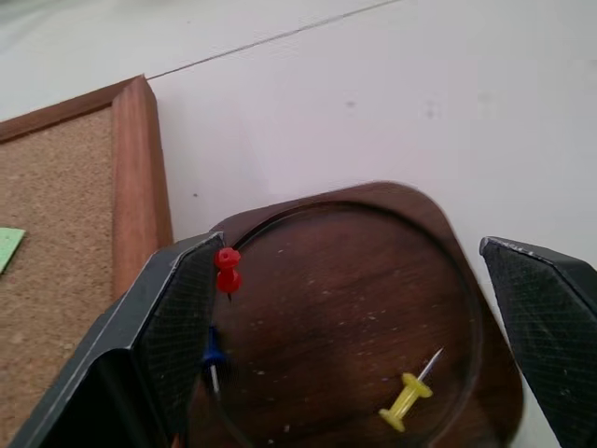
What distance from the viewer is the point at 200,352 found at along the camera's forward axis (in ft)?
0.279

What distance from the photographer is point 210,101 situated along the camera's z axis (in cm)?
20.5

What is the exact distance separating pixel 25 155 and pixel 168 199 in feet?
0.286

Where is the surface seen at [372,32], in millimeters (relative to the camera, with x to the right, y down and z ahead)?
(48, -117, 222)

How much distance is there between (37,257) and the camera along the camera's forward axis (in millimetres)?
146

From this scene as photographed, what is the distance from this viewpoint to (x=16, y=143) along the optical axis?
19.5cm

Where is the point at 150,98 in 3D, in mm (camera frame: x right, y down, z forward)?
(-80, -70, 202)

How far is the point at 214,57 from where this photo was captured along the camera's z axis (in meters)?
0.234

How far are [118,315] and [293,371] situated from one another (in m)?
0.062

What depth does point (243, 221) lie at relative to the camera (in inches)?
5.50

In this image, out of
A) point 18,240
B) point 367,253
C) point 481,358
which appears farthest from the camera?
point 18,240

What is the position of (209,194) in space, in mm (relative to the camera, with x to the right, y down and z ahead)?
(-38, -13, 164)

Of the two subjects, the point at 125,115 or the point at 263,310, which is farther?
the point at 125,115

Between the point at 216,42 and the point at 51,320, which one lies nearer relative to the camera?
the point at 51,320

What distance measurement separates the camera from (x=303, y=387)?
0.345 ft

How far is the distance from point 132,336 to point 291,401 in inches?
2.44

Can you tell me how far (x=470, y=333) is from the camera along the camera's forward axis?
0.348 feet

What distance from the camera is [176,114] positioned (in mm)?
203

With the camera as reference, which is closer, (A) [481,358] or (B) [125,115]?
(A) [481,358]

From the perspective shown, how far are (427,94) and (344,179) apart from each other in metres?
0.068

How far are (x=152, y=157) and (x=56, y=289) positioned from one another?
0.229ft

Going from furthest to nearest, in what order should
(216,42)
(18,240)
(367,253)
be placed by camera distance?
(216,42) > (18,240) > (367,253)
